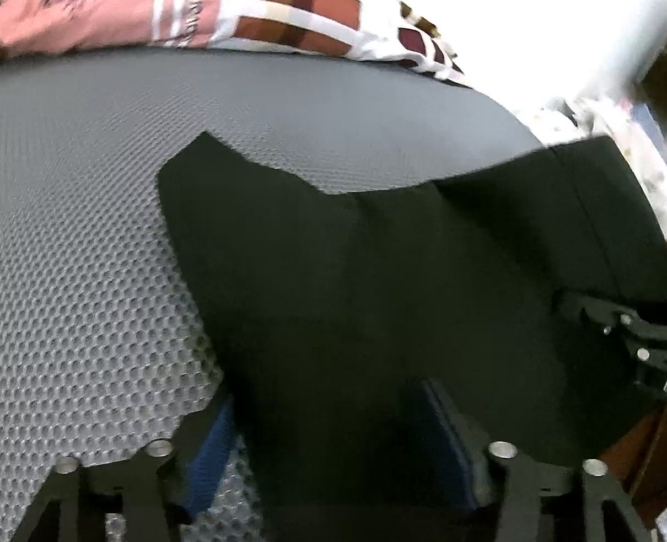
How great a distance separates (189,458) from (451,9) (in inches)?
30.88

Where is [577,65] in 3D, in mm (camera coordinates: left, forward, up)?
(-674, 642, 589)

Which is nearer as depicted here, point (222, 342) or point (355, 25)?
point (222, 342)

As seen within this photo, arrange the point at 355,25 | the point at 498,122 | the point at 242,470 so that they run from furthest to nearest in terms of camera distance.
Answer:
the point at 498,122
the point at 355,25
the point at 242,470

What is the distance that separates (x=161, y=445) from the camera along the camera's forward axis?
0.069m

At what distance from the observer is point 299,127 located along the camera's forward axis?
0.905 ft

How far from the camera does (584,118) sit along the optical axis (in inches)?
27.20

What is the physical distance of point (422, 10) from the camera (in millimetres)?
517

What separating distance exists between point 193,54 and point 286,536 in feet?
1.327

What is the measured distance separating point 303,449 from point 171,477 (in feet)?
0.179

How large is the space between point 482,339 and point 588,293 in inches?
3.18

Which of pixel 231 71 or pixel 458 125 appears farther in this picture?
pixel 458 125

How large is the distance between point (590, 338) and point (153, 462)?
0.213 m

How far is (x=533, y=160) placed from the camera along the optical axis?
18.8 cm

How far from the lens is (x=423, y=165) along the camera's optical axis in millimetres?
307

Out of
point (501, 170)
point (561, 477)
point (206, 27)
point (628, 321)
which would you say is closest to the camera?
point (561, 477)

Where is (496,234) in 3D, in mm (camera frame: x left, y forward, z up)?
(-102, 198, 24)

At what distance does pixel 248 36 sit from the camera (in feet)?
0.980

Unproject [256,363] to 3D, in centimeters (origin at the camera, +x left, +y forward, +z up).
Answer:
(2.8, 12.0, -3.3)

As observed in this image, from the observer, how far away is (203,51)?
302mm

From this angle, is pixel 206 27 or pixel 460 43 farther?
pixel 460 43

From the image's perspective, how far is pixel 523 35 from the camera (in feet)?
1.879

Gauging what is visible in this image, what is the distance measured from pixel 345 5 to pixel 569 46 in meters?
0.710
